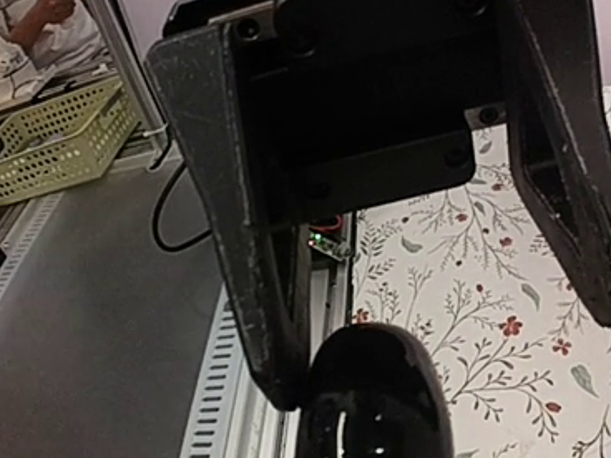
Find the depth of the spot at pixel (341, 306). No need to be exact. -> 50 cm.
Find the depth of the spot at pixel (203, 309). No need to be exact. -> 55 cm.
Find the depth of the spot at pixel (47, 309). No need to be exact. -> 62 cm.
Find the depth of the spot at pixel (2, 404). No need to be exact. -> 52 cm.
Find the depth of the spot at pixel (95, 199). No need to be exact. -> 78 cm.
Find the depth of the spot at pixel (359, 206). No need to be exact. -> 16 cm.
